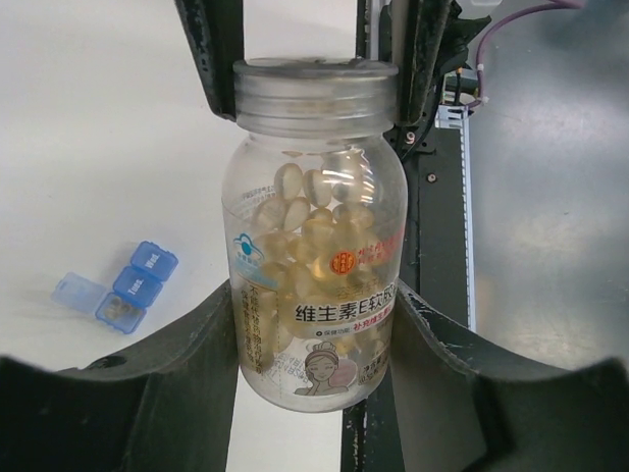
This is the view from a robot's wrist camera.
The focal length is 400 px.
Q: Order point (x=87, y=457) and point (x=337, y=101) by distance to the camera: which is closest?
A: point (x=87, y=457)
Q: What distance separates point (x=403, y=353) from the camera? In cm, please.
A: 11.4 cm
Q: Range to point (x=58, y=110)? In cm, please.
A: 42.6 cm
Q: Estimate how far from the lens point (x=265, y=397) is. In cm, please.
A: 12.3 cm
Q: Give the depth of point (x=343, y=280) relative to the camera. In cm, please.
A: 9.7 cm
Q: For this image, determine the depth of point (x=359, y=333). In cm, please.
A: 10.7 cm
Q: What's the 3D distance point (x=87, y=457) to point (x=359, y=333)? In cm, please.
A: 6.9 cm
